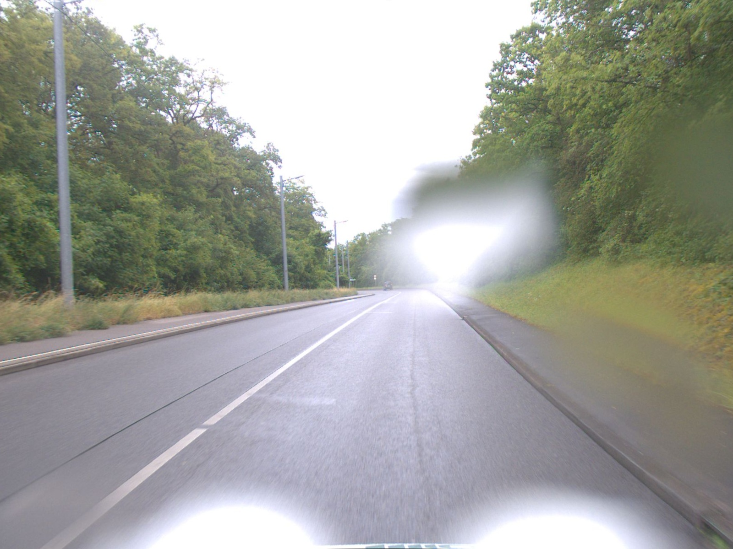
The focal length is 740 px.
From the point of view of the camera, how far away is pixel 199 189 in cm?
5387

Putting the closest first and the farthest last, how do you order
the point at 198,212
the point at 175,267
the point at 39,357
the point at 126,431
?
the point at 126,431 < the point at 39,357 < the point at 175,267 < the point at 198,212

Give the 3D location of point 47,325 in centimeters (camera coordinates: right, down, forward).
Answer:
(-742, 112, 1746)

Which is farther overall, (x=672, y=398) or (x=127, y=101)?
(x=127, y=101)

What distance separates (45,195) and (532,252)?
28727mm

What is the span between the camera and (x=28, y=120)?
3193cm

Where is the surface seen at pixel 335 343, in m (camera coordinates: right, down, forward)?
(-0.67, 1.43, 16.06)

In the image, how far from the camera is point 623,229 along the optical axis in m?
28.4

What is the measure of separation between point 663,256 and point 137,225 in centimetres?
2054

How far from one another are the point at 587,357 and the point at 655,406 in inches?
168

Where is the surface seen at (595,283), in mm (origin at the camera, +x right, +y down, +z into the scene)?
(8077, 292, 25846)

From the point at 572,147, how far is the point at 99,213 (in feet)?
68.9

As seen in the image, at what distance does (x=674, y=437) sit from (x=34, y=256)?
2090 centimetres

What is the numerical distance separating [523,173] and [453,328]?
30.4 meters

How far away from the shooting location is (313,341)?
1676 centimetres

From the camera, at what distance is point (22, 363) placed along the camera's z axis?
38.6 feet

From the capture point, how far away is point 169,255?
127 ft

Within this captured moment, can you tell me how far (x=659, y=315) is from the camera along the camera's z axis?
55.0 ft

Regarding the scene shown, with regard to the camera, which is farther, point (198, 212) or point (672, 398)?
point (198, 212)

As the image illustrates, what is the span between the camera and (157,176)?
44487mm

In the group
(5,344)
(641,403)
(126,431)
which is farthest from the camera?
(5,344)

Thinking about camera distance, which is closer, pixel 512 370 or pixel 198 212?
pixel 512 370

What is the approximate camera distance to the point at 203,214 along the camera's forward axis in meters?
50.1
